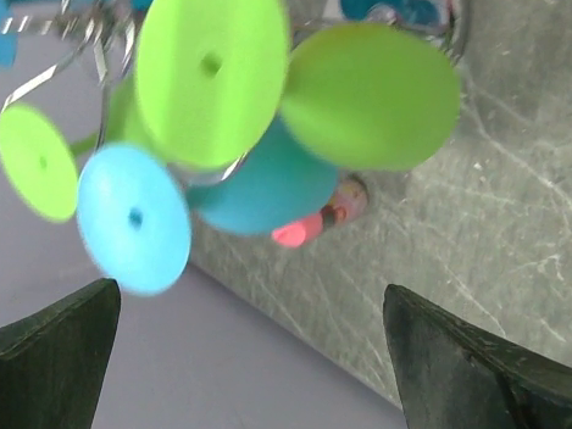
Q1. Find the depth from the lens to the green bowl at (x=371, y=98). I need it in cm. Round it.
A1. 22

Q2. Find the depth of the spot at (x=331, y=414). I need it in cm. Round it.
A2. 60

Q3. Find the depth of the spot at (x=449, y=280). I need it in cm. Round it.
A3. 51

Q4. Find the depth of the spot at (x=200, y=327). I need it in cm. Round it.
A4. 69

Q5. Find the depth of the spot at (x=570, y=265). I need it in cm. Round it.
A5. 43

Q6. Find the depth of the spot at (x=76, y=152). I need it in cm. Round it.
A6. 31

